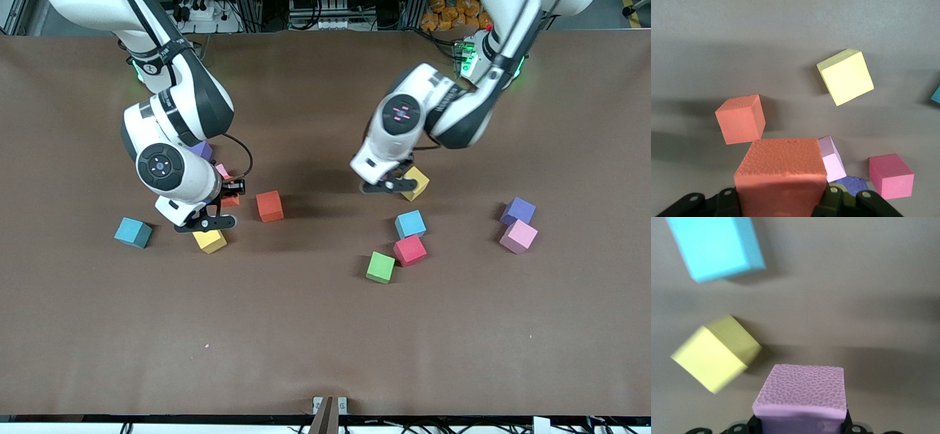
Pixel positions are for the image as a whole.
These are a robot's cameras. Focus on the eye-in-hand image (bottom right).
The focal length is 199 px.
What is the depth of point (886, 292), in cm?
25.1
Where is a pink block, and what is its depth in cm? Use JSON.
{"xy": [800, 414], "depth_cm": 12.5}
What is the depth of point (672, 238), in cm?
23.9
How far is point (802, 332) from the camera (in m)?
0.274
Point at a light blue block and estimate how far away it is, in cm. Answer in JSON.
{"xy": [715, 245], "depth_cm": 18.5}
